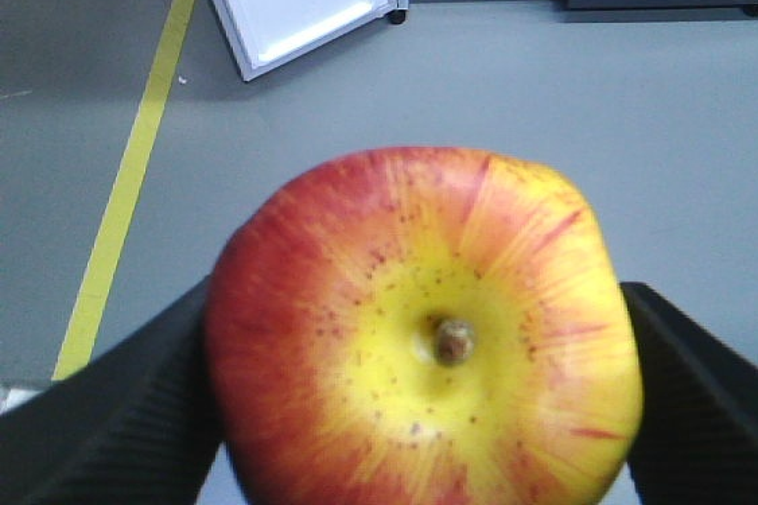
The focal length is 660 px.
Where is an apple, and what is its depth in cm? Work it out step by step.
Position in the image: (420, 340)
Edges: (205, 325), (629, 325)
Size in pixels = 629 − 205 = 424 px
Actual size ≈ 6.3 cm
Distance = focal length × actual size / size in pixels = 660 × 6.3 / 424 = 9.8 cm
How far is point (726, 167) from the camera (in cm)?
128.7
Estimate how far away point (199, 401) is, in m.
0.100
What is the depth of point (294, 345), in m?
0.094
